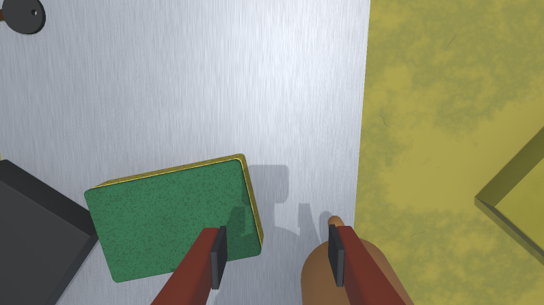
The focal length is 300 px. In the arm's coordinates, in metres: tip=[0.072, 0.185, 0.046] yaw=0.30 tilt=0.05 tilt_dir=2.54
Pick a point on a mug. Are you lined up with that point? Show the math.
Mug: pixel (324, 282)
Where the gripper would land: (283, 164)
Offset right in the picture ≈ 0.028 m
Offset up in the picture ≈ -0.069 m
Picture right, in the arm's axes = (cos(yaw), sin(yaw)) = (cos(0.30), sin(0.30)) = (0.955, 0.296)
Picture up, in the arm's axes = (-sin(yaw), cos(yaw)) = (-0.296, 0.955)
Move = offset right × picture right + offset up × picture up = 0.028 × (0.955, 0.296) + (-0.069) × (-0.296, 0.955) = (0.047, -0.058) m
Goal = tip + move = (0.072, 0.185) + (0.047, -0.058) = (0.119, 0.127) m
Length of the move = √(0.047² + (-0.058)²) = 0.075 m
Lined up (within 0.02 m)? 0.075 ≥ 0.02, so no
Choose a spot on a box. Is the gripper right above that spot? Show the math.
Box: pixel (38, 240)
Where the gripper would land: (283, 164)
Offset right in the picture ≈ -0.177 m
Offset up in the picture ≈ -0.052 m
Picture right, in the arm's axes = (cos(yaw), sin(yaw)) = (cos(0.30), sin(0.30)) = (0.955, 0.296)
Picture up, in the arm's axes = (-sin(yaw), cos(yaw)) = (-0.296, 0.955)
Move = offset right × picture right + offset up × picture up = -0.177 × (0.955, 0.296) + (-0.052) × (-0.296, 0.955) = (-0.154, -0.102) m
Goal = tip + move = (0.072, 0.185) + (-0.154, -0.102) = (-0.082, 0.083) m
Length of the move = √((-0.154)² + (-0.102)²) = 0.185 m
Lined up (within 0.02 m)? 0.185 ≥ 0.02, so no
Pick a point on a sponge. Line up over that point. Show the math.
Sponge: pixel (173, 215)
Where the gripper would land: (283, 164)
Offset right in the picture ≈ -0.077 m
Offset up in the picture ≈ -0.031 m
Picture right, in the arm's axes = (cos(yaw), sin(yaw)) = (cos(0.30), sin(0.30)) = (0.955, 0.296)
Picture up, in the arm's axes = (-sin(yaw), cos(yaw)) = (-0.296, 0.955)
Move = offset right × picture right + offset up × picture up = -0.077 × (0.955, 0.296) + (-0.031) × (-0.296, 0.955) = (-0.064, -0.052) m
Goal = tip + move = (0.072, 0.185) + (-0.064, -0.052) = (0.008, 0.133) m
Length of the move = √((-0.064)² + (-0.052)²) = 0.082 m
Lined up before the move (within 0.02 m)? 0.082 ≥ 0.02, so no
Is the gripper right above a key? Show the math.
Key: pixel (23, 13)
Where the gripper would land: (283, 164)
Offset right in the picture ≈ -0.183 m
Offset up in the picture ≈ 0.109 m
Picture right, in the arm's axes = (cos(yaw), sin(yaw)) = (cos(0.30), sin(0.30)) = (0.955, 0.296)
Picture up, in the arm's axes = (-sin(yaw), cos(yaw)) = (-0.296, 0.955)
Move = offset right × picture right + offset up × picture up = -0.183 × (0.955, 0.296) + 0.109 × (-0.296, 0.955) = (-0.207, 0.050) m
Goal = tip + move = (0.072, 0.185) + (-0.207, 0.050) = (-0.135, 0.235) m
Length of the move = √((-0.207)² + 0.050²) = 0.213 m
Lined up (within 0.02 m)? 0.213 ≥ 0.02, so no
